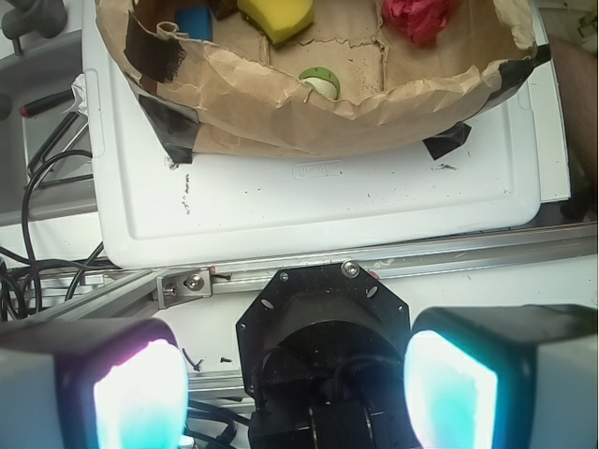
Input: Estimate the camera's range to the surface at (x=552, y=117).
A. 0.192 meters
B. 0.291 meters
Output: B. 0.291 meters
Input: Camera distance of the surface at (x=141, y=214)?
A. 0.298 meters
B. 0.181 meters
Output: A. 0.298 meters
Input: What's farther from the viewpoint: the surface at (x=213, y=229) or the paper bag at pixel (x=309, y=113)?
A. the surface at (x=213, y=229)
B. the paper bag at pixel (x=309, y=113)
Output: A. the surface at (x=213, y=229)
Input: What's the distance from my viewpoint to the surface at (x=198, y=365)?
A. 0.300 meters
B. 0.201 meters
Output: A. 0.300 meters
